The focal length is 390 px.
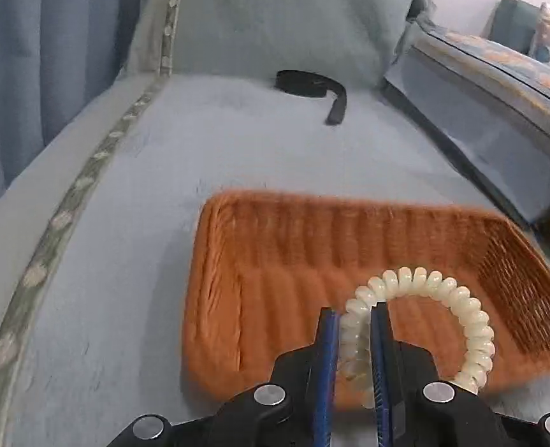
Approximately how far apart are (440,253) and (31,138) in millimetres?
680

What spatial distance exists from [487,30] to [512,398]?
1408mm

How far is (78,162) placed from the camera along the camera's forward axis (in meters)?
0.499

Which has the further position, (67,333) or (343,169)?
(343,169)

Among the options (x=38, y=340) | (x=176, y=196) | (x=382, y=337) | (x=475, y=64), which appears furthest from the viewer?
(x=475, y=64)

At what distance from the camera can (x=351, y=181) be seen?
0.527 m

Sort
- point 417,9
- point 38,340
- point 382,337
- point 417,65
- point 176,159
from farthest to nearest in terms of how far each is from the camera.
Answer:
1. point 417,9
2. point 417,65
3. point 176,159
4. point 38,340
5. point 382,337

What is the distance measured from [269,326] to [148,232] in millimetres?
169

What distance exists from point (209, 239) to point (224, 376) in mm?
110

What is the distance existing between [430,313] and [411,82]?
816mm

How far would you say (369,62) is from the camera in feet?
3.395

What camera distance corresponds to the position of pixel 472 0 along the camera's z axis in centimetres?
111.6

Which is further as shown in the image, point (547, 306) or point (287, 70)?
point (287, 70)

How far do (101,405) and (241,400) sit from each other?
198mm

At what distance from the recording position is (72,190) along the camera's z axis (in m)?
0.432

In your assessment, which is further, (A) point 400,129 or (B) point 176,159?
(A) point 400,129

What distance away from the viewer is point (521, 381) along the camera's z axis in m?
0.192

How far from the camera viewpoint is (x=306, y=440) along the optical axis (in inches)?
2.72

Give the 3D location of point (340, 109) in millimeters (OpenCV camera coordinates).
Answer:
(138, -252, 832)

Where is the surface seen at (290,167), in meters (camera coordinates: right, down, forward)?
(0.020, -0.077, 0.537)

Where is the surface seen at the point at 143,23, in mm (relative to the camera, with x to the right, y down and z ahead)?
(-385, -532, 934)

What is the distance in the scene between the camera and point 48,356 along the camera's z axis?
0.245 m

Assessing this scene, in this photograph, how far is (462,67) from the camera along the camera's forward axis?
75.3 cm
